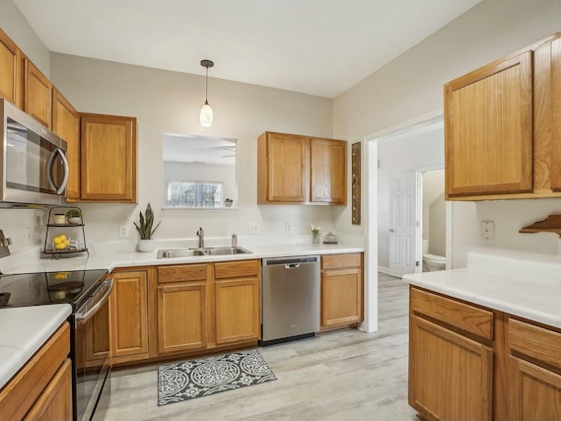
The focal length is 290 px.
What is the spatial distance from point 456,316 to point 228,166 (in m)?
2.54

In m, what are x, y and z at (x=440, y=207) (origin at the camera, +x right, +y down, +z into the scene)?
(3.13, -0.06, 5.63)

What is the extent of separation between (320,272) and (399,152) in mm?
3583

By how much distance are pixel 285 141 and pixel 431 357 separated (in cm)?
232

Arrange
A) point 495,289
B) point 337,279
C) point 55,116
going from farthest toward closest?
point 337,279 → point 55,116 → point 495,289

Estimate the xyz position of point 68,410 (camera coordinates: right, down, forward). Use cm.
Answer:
(-89, 84, 122)

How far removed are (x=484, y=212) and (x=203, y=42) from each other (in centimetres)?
258

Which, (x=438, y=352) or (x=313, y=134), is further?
(x=313, y=134)

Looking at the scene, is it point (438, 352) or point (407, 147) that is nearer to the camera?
point (438, 352)

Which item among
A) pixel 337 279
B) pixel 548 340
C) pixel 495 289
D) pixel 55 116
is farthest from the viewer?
pixel 337 279

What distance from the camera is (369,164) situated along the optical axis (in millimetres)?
3125

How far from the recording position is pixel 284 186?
3123 millimetres

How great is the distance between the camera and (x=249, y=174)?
332cm

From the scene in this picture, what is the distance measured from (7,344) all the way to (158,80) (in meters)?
2.75

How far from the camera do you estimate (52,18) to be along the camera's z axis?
2191 mm

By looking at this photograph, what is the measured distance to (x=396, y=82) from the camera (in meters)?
2.70

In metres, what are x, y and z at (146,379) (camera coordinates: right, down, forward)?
(-1.04, 1.31, 2.24)

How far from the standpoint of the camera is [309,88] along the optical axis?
11.2 feet

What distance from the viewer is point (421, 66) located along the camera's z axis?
8.00ft

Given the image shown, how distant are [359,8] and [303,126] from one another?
62.7 inches

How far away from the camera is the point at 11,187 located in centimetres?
130

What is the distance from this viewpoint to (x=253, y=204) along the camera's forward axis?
11.0 feet

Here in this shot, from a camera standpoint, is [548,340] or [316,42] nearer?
[548,340]
